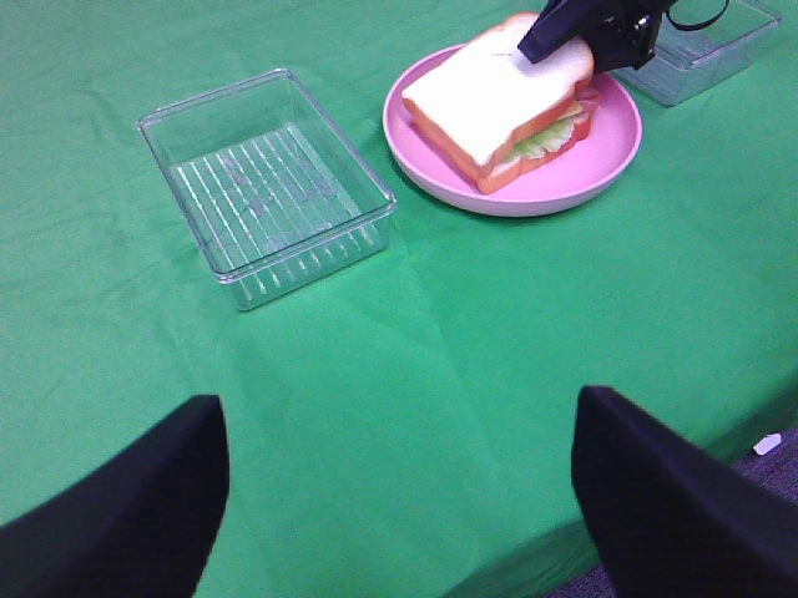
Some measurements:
gripper lateral delta to the bread slice @ (480, 102) (cm):
right 7
the pink plate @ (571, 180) left/right of gripper:
right
end effector approach distance the pink plate (cm):
39
the bread slice @ (480, 102) distance along gripper axis (cm):
41
Wrist-cam up/down from the gripper's centerline toward the bread slice @ (480, 102):
up
